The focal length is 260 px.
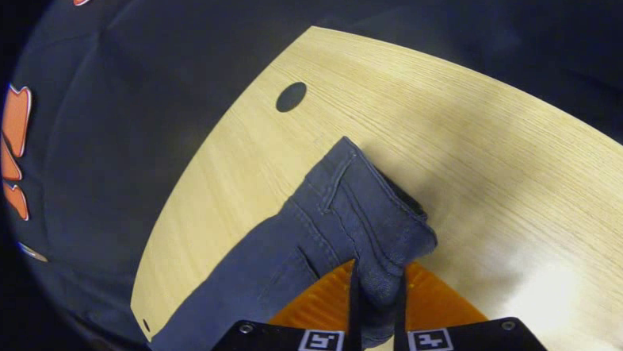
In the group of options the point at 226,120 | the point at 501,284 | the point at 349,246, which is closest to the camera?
the point at 501,284

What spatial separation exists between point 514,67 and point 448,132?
1.633 feet

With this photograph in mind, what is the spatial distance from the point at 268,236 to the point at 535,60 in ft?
2.276

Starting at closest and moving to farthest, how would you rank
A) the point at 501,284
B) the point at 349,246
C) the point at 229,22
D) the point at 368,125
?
the point at 501,284 → the point at 349,246 → the point at 368,125 → the point at 229,22

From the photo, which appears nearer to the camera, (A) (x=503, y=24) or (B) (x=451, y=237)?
(B) (x=451, y=237)

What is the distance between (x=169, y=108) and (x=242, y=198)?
8.83 inches

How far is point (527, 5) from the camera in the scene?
0.274 metres

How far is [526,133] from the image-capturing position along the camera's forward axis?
0.494 ft

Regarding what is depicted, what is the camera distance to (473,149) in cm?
17.6

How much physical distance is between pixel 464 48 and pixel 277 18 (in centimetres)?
43.6

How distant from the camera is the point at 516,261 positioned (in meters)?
0.126

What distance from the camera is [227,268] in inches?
11.12

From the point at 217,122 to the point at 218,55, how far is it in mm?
148

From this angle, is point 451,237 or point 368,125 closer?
point 451,237

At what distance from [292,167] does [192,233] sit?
22.8 cm

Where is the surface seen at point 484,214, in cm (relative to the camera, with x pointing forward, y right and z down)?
(15.4, 12.5, 3.5)

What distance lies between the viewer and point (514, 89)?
16.7 cm

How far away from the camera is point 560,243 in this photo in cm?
10.8

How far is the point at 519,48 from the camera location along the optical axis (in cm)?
37.7

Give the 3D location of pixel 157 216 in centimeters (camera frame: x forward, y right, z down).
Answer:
(49.3, -35.4, 10.7)

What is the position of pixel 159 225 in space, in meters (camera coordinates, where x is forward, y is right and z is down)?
(0.475, -0.337, 0.124)

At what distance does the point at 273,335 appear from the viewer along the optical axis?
7.3cm

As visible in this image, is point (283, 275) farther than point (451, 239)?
Yes
